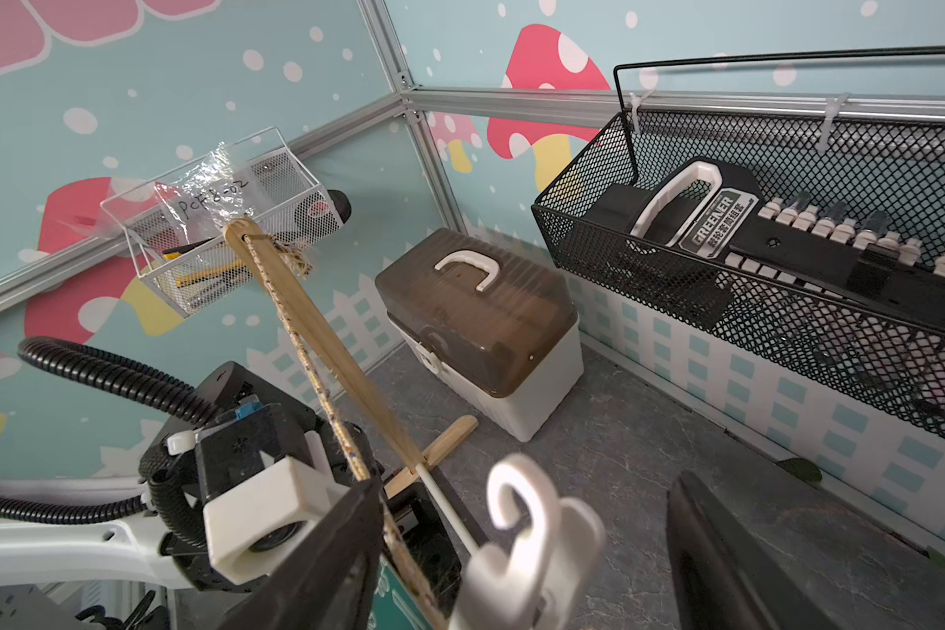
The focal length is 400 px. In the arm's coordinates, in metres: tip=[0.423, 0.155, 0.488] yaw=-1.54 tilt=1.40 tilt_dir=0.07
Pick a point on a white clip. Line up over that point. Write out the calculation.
White clip: at (836, 103)
Spot straight below the gripper: below the image
Error right in the image ≈ 0.225 m
Error up in the image ≈ 0.266 m
Image right, in the arm's axes = (cos(yaw), sin(yaw)) = (cos(-1.54), sin(-1.54)) = (0.031, -1.000)
Image up, in the arm's axes = (-sin(yaw), cos(yaw)) = (1.000, 0.031)
Move = error right * image right + error up * image up = 0.225 * (0.031, -1.000) + 0.266 * (1.000, 0.031) = (0.273, -0.217) m
Target = tip + move = (0.423, 0.155) + (0.273, -0.217) = (0.696, -0.062) m
Distance to move = sqrt(0.273^2 + (-0.217)^2) = 0.349 m
Lined up to begin with (within 0.02 m)? 0.349 >= 0.02, so no
